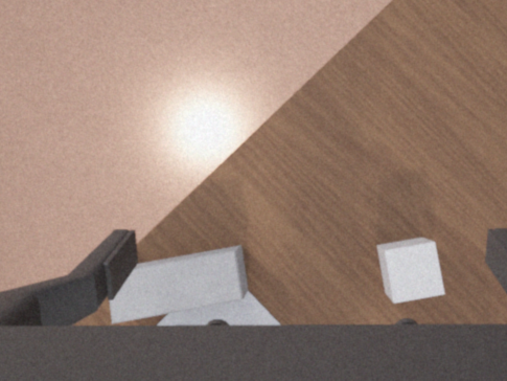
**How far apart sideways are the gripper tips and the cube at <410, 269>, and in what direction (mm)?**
right by 84

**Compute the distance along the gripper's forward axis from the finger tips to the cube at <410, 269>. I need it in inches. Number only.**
9.9

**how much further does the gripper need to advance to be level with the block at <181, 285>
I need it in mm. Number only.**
245

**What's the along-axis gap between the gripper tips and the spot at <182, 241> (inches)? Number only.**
11.7

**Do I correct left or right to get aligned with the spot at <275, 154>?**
left

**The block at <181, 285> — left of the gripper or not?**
yes

